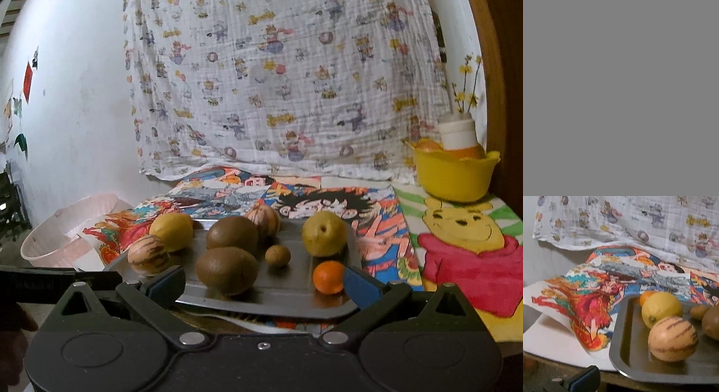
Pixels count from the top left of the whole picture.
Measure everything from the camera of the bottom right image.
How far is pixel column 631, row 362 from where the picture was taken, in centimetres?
21 centimetres
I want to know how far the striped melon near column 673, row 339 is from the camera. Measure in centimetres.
19 centimetres
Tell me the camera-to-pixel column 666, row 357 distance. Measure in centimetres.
20 centimetres
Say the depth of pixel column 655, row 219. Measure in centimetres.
58 centimetres
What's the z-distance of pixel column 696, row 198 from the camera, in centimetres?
52 centimetres
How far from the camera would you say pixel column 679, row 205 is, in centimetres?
54 centimetres
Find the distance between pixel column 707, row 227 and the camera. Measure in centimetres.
54 centimetres
